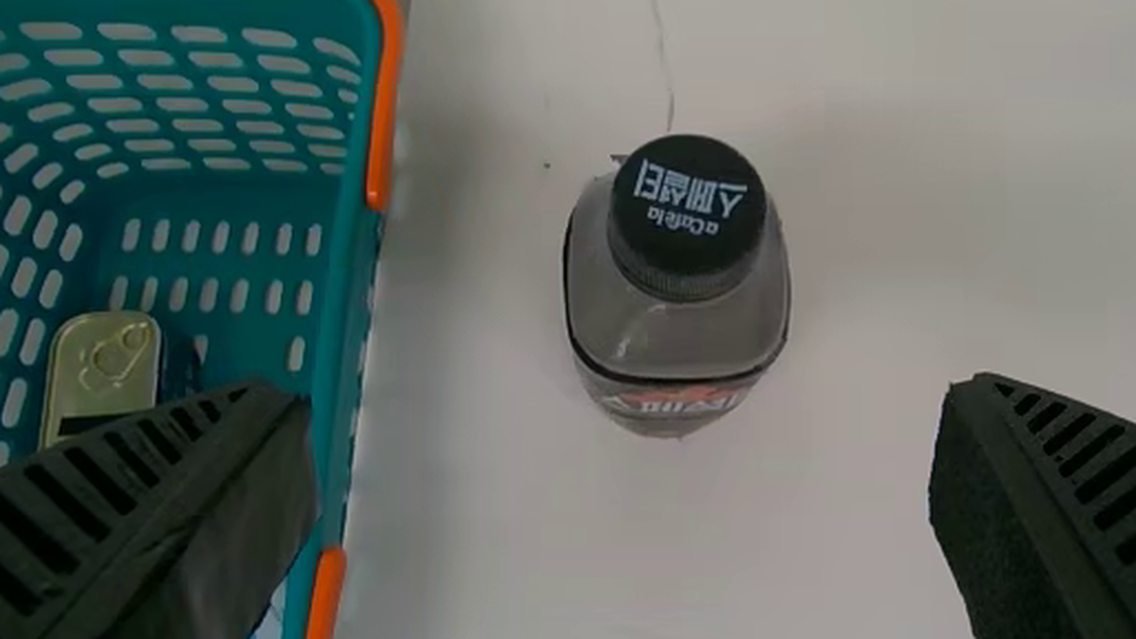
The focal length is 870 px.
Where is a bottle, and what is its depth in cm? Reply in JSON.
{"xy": [675, 250], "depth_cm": 20.4}
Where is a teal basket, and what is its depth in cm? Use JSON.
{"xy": [184, 93], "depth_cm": 44.6}
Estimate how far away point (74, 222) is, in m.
0.492
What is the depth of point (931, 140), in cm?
40.7
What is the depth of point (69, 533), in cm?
8.1
